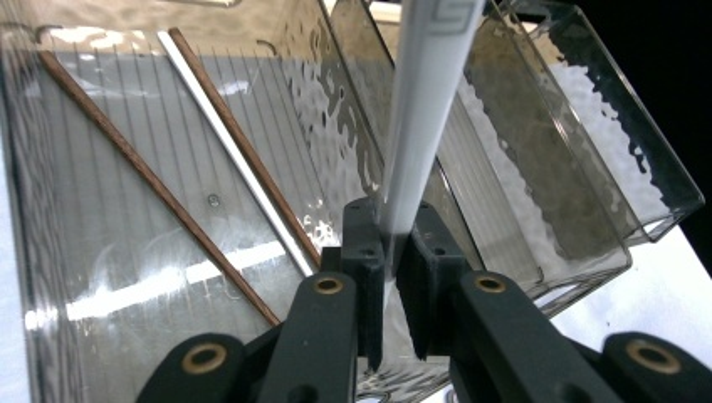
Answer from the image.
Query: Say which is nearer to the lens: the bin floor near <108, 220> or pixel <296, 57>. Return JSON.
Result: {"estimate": "bin floor near <108, 220>"}
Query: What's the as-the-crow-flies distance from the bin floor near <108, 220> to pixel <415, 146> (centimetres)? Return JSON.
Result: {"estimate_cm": 18.9}
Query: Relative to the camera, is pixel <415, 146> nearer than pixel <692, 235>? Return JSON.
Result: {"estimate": true}
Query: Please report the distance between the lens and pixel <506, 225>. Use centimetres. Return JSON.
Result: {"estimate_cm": 33.4}
